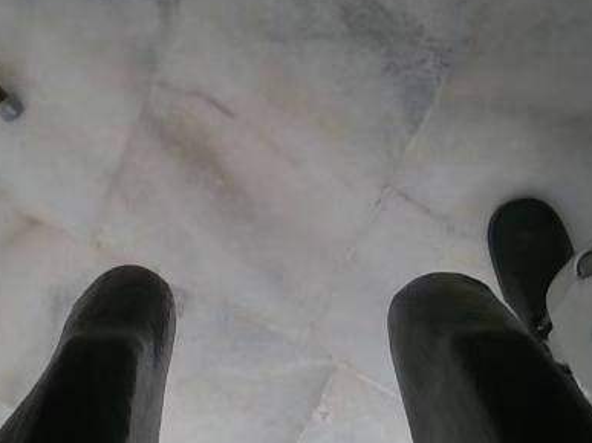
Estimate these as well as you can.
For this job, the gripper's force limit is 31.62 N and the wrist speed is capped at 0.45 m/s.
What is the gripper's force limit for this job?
31.62 N
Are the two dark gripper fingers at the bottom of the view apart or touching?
Apart
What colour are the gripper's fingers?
Black or dark grey
Depth estimate for the pale tiled floor near column 250, row 104, please. [m]
0.66 metres
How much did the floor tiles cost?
Can't tell from the photo
